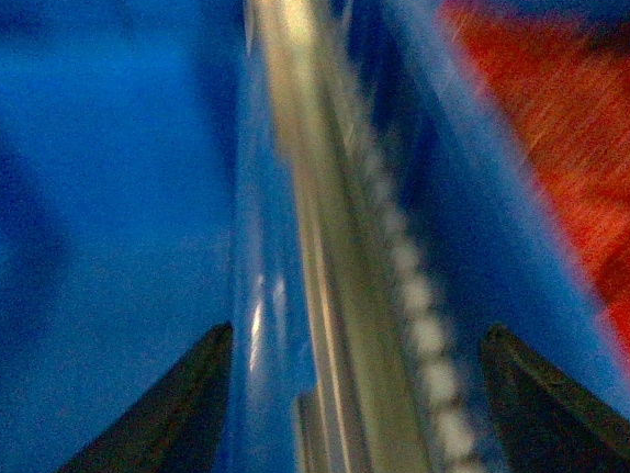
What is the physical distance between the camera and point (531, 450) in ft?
0.268

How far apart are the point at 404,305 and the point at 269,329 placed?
237mm

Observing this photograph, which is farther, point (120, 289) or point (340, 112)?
point (340, 112)

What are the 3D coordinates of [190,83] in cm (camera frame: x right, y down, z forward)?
(-8.1, -9.9, 28.8)

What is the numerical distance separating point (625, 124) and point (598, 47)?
0.395ft

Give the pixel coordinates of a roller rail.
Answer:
(340, 295)

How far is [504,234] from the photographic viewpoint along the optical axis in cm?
18.0

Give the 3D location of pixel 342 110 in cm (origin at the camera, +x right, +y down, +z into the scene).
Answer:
(3.2, -14.5, 50.7)

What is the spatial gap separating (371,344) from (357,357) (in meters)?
0.016

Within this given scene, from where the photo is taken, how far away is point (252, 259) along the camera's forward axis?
0.154 meters

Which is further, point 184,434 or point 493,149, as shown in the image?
point 493,149

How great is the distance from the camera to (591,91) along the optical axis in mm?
362

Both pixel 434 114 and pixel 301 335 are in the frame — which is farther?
pixel 434 114

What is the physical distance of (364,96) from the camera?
46.8cm

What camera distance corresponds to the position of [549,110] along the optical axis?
355 mm

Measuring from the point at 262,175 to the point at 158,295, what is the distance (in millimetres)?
212

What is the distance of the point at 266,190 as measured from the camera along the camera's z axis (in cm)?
17.7

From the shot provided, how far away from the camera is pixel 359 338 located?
13.38 inches
